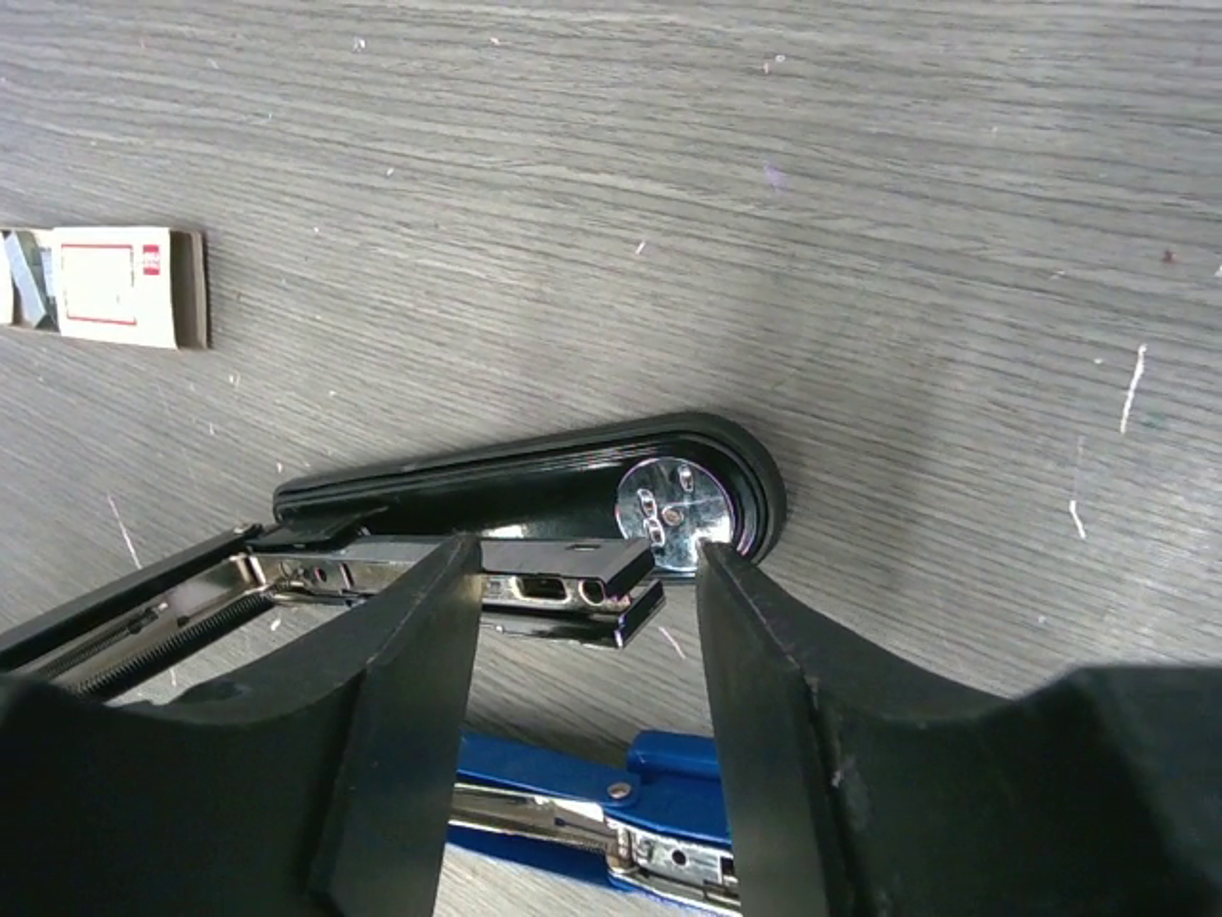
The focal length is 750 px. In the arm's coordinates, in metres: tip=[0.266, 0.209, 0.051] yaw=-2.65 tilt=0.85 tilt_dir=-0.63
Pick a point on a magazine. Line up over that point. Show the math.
Magazine: pixel (564, 574)
Spot straight below the gripper: (612, 545)
Error right in the image ≈ -0.008 m
Error up in the image ≈ -0.005 m
Image right, in the arm's axes = (cos(yaw), sin(yaw)) = (cos(-2.65), sin(-2.65)) = (-0.882, -0.472)
Image up, in the arm's axes = (-sin(yaw), cos(yaw)) = (0.472, -0.882)
Move = error right × image right + error up × image up = -0.008 × (-0.882, -0.472) + (-0.005) × (0.472, -0.882) = (0.005, 0.008) m
Target = tip + move = (0.266, 0.209) + (0.005, 0.008) = (0.271, 0.217) m
Distance to move = √(0.005² + 0.008²) = 0.009 m
Lined up already (within 0.02 m)? 0.009 < 0.02, so yes
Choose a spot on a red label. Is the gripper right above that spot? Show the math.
Red label: pixel (109, 287)
Spot straight below the gripper: (612, 545)
Error right in the image ≈ -0.198 m
Error up in the image ≈ 0.066 m
Image right, in the arm's axes = (cos(yaw), sin(yaw)) = (cos(-2.65), sin(-2.65)) = (-0.882, -0.472)
Image up, in the arm's axes = (-sin(yaw), cos(yaw)) = (0.472, -0.882)
Move = error right × image right + error up × image up = -0.198 × (-0.882, -0.472) + 0.066 × (0.472, -0.882) = (0.206, 0.035) m
Target = tip + move = (0.266, 0.209) + (0.206, 0.035) = (0.472, 0.244) m
Distance to move = √(0.206² + 0.035²) = 0.209 m
Lined up (within 0.02 m)? 0.209 ≥ 0.02, so no
